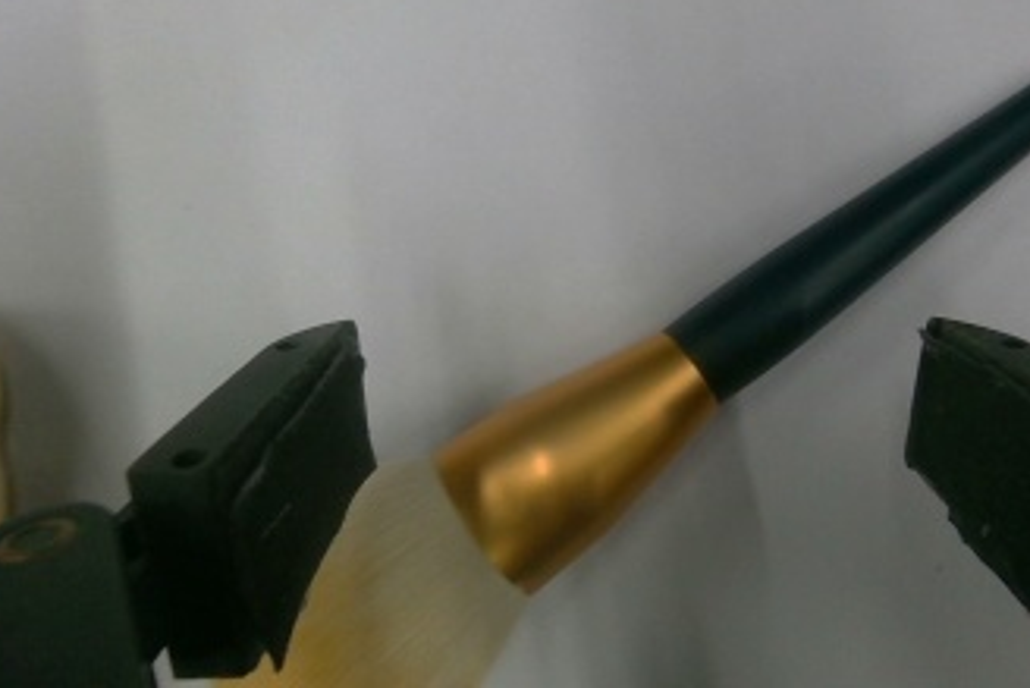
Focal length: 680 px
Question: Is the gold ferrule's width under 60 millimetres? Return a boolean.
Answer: true

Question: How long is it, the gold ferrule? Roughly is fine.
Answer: 45 millimetres

